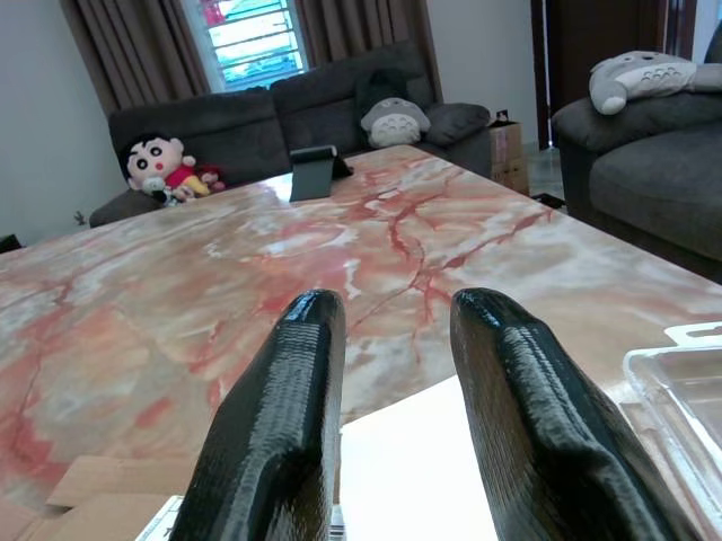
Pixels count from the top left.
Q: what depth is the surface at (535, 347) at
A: ~6.9 centimetres
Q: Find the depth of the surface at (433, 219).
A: ~49.3 centimetres
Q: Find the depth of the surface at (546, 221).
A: ~42.8 centimetres
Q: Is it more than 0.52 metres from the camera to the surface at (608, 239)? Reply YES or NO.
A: NO
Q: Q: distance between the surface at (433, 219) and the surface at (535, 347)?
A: ~43.2 centimetres
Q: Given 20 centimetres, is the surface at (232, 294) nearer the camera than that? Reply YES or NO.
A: NO
